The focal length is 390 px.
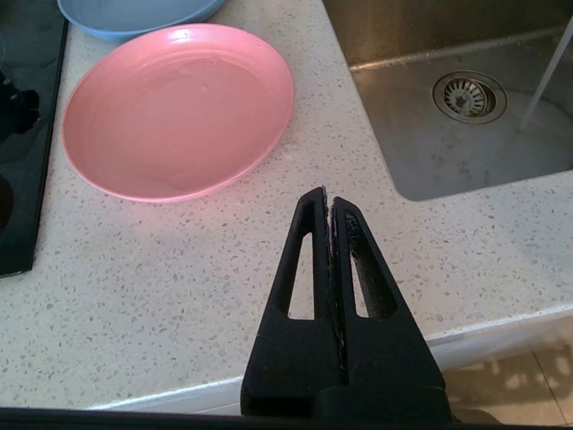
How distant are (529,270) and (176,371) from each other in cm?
24.6

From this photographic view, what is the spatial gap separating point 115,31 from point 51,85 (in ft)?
0.281

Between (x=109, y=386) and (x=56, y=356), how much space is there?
4.7 centimetres

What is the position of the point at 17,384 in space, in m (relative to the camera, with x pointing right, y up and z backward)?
(-0.180, -0.114, -0.255)

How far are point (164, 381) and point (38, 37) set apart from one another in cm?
41.9

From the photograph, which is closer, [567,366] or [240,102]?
[240,102]

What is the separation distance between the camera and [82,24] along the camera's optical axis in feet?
1.310

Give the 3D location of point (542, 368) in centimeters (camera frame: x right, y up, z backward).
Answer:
(61.6, -36.8, -91.4)

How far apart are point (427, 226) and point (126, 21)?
38.9cm

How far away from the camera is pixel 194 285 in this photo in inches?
10.92

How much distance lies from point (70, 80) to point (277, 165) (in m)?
0.248

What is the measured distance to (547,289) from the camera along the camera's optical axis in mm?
255

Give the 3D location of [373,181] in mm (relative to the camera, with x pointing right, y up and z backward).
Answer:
(68, 26, -305)

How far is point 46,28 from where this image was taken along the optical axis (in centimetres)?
45.0

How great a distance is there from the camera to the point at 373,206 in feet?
0.965

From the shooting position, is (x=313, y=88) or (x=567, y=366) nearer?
(x=313, y=88)

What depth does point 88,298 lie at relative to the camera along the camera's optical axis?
10.97 inches

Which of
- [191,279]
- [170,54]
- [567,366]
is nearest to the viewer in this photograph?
[191,279]

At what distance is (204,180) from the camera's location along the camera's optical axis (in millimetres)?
316

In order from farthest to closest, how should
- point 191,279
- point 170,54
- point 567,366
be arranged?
1. point 567,366
2. point 170,54
3. point 191,279

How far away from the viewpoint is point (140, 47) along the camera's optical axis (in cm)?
39.0

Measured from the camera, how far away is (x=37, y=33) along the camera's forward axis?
1.461 feet

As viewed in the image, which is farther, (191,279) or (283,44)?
(283,44)
